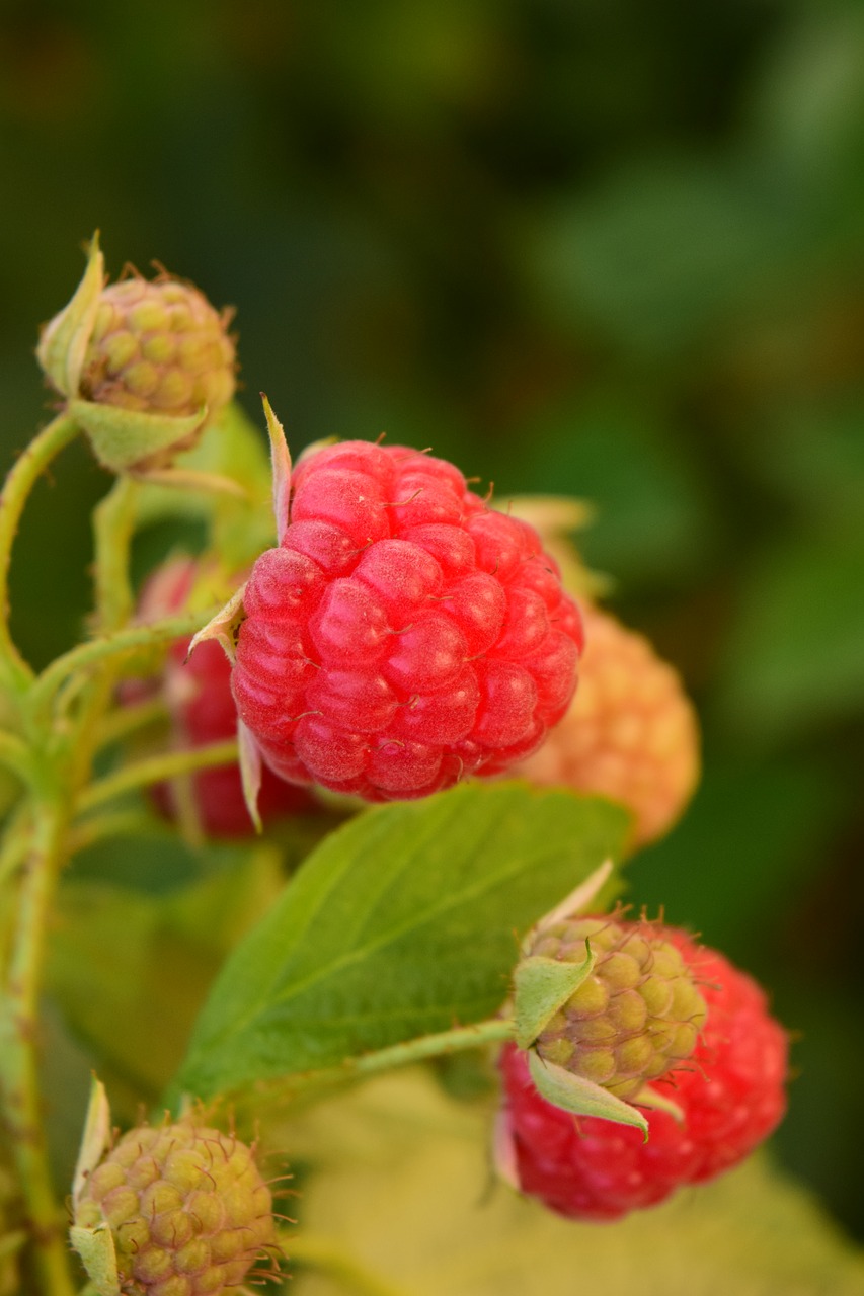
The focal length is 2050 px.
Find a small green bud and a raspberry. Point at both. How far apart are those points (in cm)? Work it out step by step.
Small green bud: at (140, 366), depth: about 11.0 cm
Raspberry: at (400, 630), depth: about 10.1 cm
Offset in the image plane: about 2.0 cm
Depth offset = 11.0 - 10.1 = 0.9 cm
Straight-line distance = sqrt(offset in the image plane^2 + depth offset^2) = sqrt(2.0^2 + 0.9^2) = 2.2 cm
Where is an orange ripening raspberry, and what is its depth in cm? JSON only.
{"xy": [624, 729], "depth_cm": 13.4}
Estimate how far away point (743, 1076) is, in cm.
11.6
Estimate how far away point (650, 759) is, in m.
0.14
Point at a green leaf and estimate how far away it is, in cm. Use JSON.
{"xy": [396, 930], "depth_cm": 11.6}
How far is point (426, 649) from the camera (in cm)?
10.0
